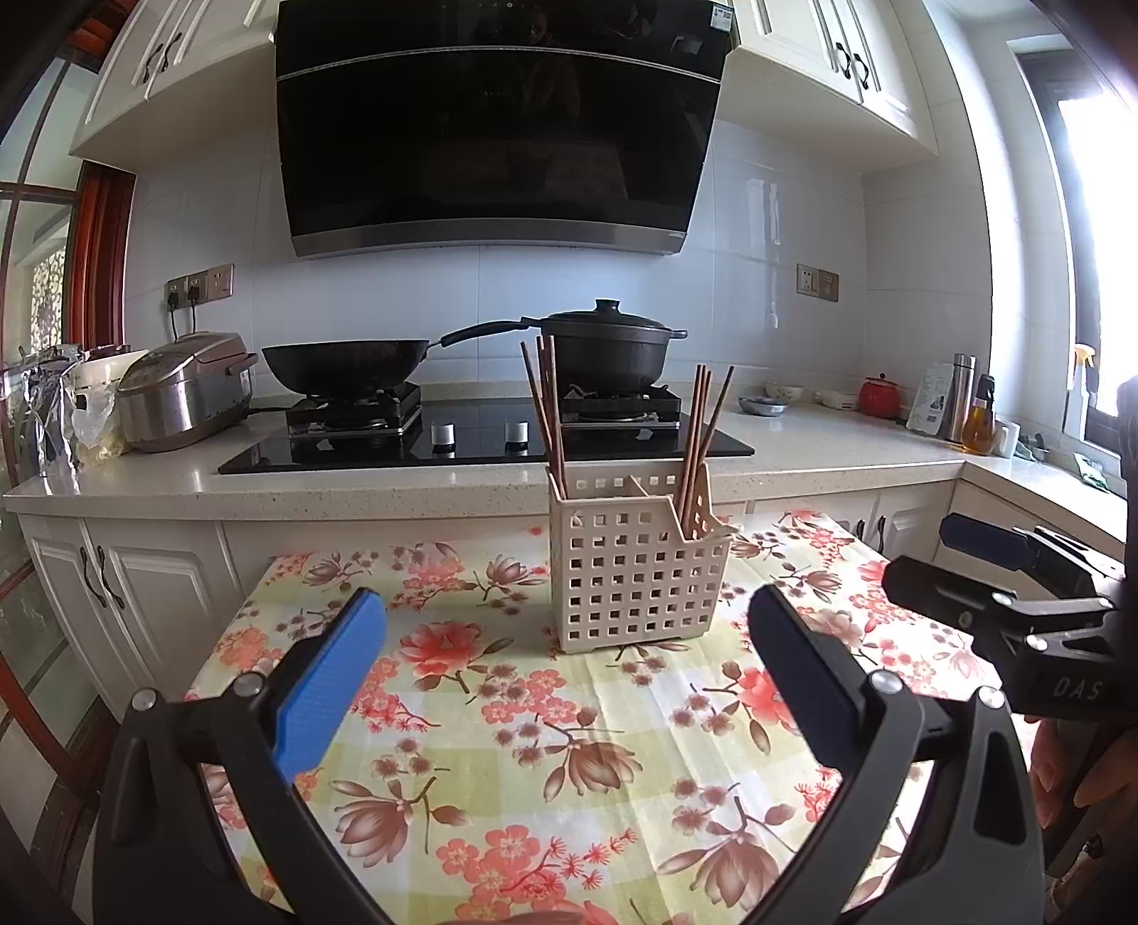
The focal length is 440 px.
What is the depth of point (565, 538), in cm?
31.9
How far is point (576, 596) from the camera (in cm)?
33.9
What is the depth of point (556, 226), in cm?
85.4
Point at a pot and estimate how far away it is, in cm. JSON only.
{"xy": [879, 399], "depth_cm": 101.4}
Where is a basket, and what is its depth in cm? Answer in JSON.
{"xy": [630, 579], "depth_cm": 34.0}
